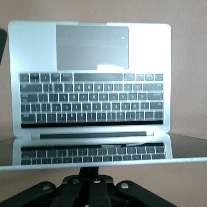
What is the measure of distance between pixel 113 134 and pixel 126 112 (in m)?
0.049

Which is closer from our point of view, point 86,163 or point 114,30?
point 86,163

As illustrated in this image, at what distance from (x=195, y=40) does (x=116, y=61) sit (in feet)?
0.542

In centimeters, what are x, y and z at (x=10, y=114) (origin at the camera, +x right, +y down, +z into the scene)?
(-17.6, 2.2, 31.1)

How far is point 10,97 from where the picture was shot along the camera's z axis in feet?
1.016

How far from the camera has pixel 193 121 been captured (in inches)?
13.48

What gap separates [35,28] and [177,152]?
0.337 meters

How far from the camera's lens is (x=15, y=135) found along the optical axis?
1.013 ft

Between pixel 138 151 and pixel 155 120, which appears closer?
pixel 138 151

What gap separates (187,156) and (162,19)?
0.850 ft

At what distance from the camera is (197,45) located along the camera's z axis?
33.5 cm

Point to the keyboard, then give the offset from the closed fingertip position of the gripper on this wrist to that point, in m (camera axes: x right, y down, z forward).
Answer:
(91, 99), offset (-0.010, -0.071, 0.153)

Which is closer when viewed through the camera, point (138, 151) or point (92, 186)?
point (92, 186)

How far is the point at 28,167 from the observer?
0.252m

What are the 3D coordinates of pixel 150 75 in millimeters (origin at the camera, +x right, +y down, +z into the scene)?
(90, -54, 324)

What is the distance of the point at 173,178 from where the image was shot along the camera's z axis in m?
0.345

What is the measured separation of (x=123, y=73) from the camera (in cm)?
31.9

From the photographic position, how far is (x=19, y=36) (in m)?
0.299
